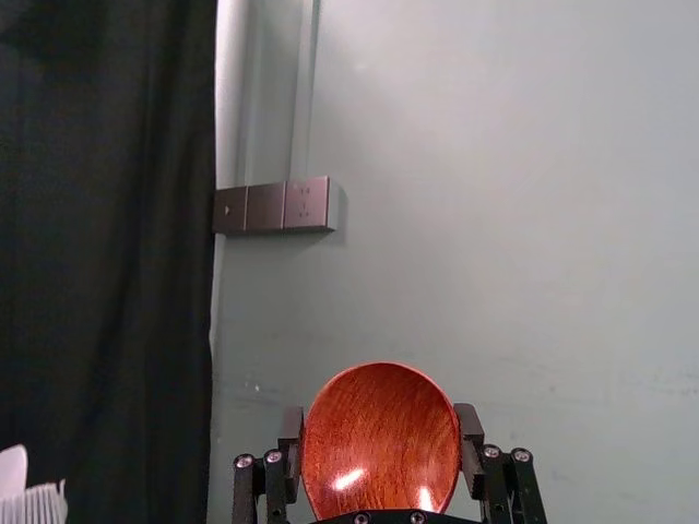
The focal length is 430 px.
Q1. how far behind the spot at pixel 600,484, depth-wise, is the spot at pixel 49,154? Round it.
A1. 15 centimetres

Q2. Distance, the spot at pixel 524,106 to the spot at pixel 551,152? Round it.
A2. 8 centimetres

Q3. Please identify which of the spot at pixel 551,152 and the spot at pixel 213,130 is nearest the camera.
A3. The spot at pixel 551,152

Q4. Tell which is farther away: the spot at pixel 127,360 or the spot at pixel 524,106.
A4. The spot at pixel 127,360

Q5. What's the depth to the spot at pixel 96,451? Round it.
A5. 73 centimetres

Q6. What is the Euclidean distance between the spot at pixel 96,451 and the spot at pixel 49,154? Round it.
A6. 50 centimetres

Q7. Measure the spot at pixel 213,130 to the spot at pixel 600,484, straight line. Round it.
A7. 87 centimetres

